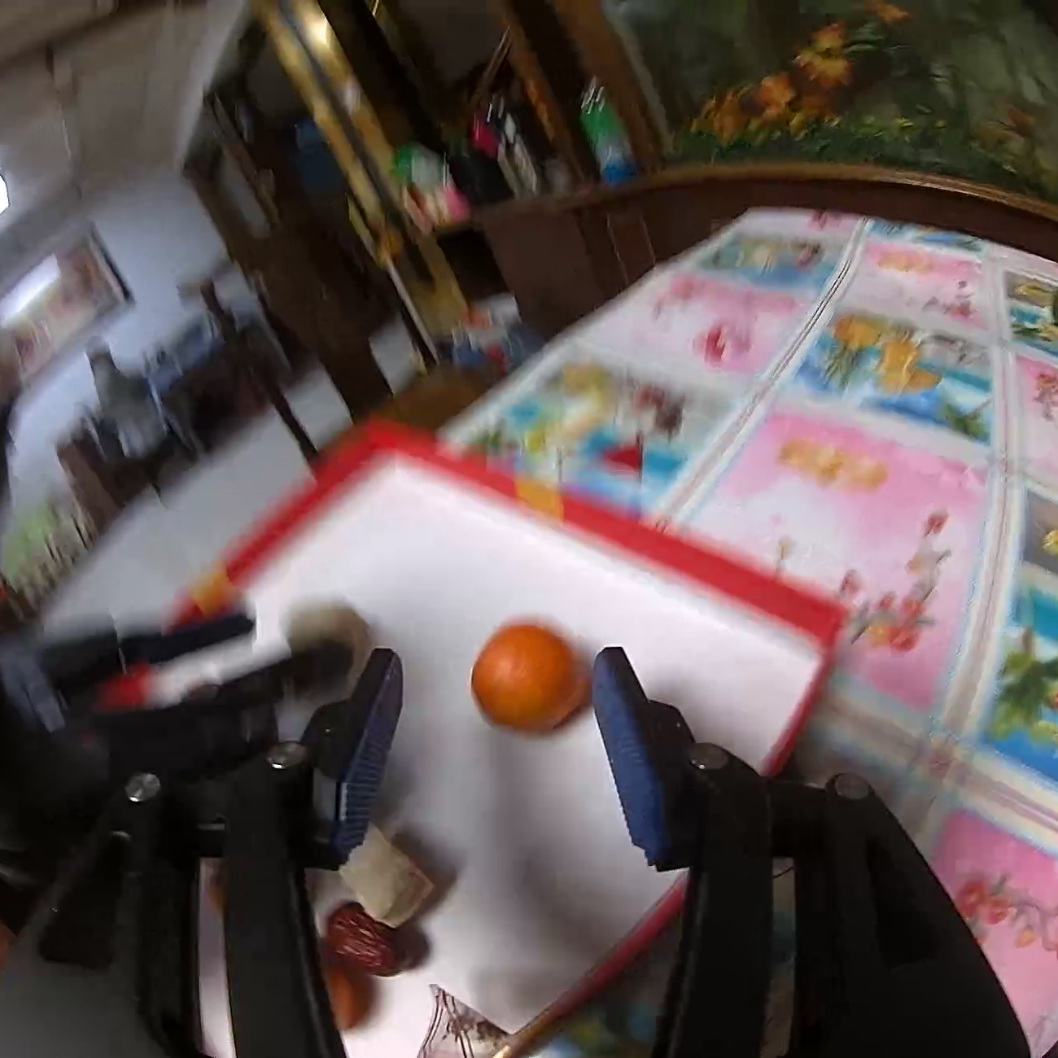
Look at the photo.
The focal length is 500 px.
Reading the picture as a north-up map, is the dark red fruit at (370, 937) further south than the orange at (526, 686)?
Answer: Yes
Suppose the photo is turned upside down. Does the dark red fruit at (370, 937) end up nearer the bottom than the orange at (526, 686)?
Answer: No
